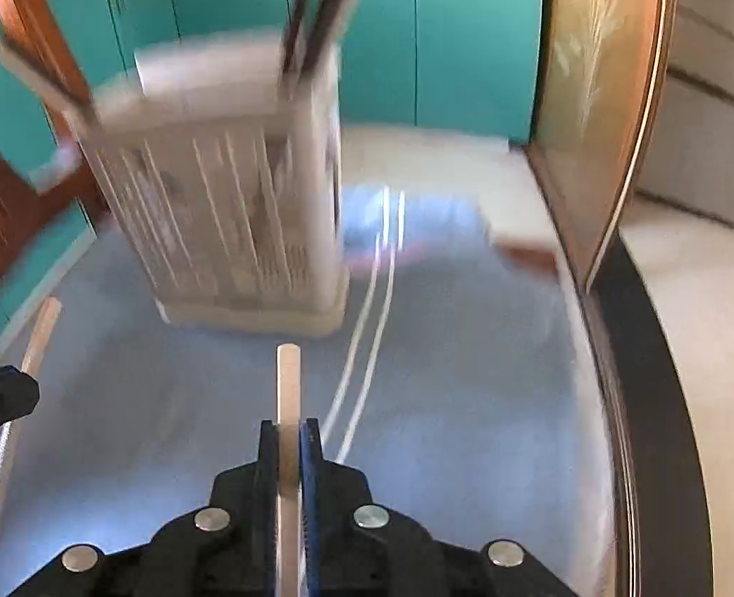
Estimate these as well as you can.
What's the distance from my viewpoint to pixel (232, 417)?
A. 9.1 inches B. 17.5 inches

A. 9.1 inches

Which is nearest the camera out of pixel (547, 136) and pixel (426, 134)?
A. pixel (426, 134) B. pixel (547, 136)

B. pixel (547, 136)

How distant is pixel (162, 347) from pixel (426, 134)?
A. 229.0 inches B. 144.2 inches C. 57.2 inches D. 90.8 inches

C. 57.2 inches

